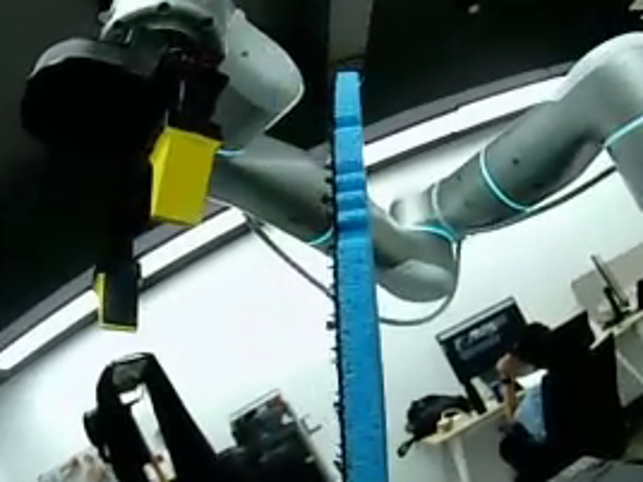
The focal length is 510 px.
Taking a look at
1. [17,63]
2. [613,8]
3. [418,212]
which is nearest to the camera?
[418,212]

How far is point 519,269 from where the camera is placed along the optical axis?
3.396 meters

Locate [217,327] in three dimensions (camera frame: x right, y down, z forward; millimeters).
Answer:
(-706, 558, 3336)

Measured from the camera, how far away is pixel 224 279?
3456 mm

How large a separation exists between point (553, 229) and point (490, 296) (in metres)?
0.756

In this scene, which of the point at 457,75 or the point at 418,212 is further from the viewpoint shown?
the point at 457,75

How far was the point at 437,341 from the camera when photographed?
3.193m

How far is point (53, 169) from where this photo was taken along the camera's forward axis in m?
3.052

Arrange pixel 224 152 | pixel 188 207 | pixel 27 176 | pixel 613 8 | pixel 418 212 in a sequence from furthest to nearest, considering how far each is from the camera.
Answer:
pixel 613 8 > pixel 27 176 > pixel 418 212 > pixel 224 152 > pixel 188 207

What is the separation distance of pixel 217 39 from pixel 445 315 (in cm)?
314.0

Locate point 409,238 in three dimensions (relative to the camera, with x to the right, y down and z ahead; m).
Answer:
(0.119, -0.005, 0.690)

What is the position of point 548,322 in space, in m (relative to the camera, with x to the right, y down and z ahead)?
(1.577, 0.518, 3.258)

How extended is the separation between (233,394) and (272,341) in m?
0.430

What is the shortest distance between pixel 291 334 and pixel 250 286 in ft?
1.442

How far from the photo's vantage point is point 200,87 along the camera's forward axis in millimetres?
235

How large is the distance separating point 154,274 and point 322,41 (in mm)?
1902

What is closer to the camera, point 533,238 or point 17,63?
point 17,63

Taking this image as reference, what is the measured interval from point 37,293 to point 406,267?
3.232m

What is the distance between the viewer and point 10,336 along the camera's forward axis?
3.013 metres

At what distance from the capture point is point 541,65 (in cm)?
358.0

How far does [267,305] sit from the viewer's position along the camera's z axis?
3375mm

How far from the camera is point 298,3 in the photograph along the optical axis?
2888 millimetres

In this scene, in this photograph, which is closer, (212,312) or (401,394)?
(401,394)
